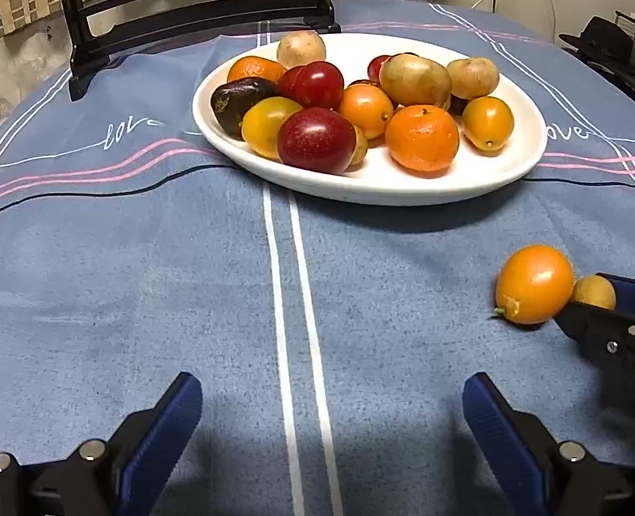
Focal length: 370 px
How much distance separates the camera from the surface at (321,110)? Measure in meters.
0.174m

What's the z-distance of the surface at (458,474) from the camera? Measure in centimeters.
10.9cm

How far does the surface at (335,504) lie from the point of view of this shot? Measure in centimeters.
10.5cm

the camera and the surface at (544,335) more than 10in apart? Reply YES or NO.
NO

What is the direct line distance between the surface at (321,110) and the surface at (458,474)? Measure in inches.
6.8in

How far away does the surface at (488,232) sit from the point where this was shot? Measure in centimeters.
18.8cm

